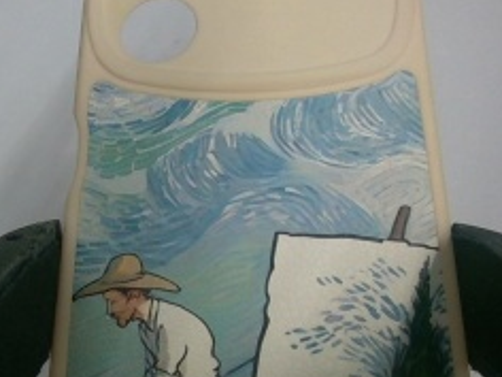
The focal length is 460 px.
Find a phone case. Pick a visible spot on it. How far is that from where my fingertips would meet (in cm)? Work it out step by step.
Where the fingertips would meet: at (252, 248), depth: about 11.4 cm
Phone case: at (258, 346), depth: about 7.5 cm
Ahead = object depth - fingertip depth = 7.5 - 11.4 = -3.9 cm
Right of the fingertips: about -0.2 cm
Down from the fingertips: about 1.3 cm
Distance = sqrt(ahead^2 + right^2 + down^2) = sqrt((-3.9)^2 + (-0.2)^2 + 1.3^2) = 4.1 cm
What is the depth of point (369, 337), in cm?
7.5
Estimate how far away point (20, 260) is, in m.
0.074
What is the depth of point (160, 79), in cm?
9.2
